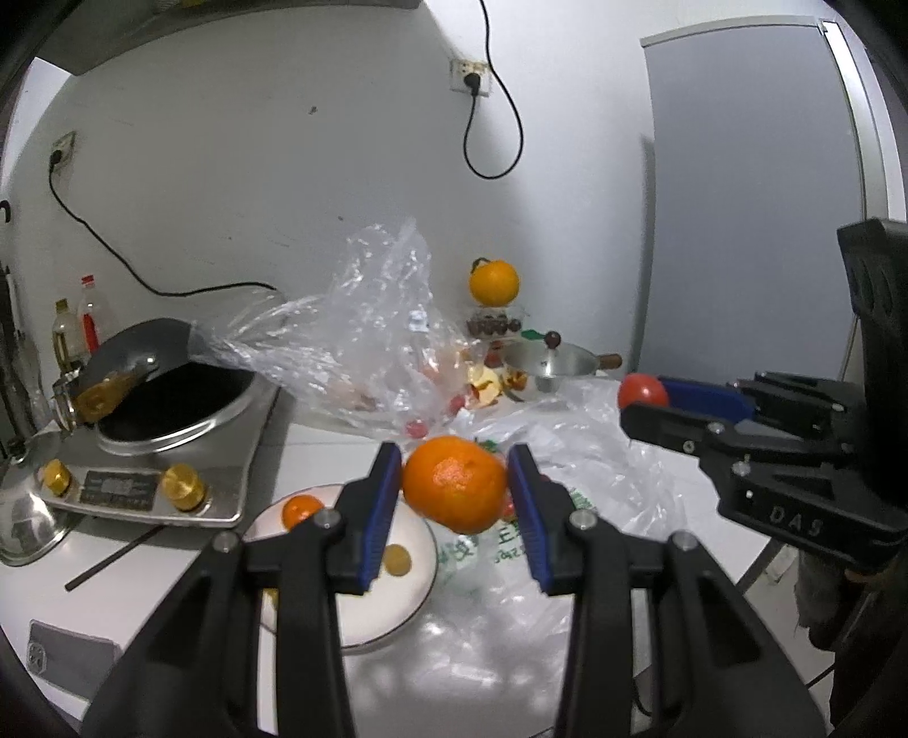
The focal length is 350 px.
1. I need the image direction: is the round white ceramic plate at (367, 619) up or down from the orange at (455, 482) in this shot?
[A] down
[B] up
[A]
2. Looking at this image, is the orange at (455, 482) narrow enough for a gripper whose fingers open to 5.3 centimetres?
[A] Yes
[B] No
[A]
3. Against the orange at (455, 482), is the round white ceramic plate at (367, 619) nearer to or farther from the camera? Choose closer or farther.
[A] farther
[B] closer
[A]
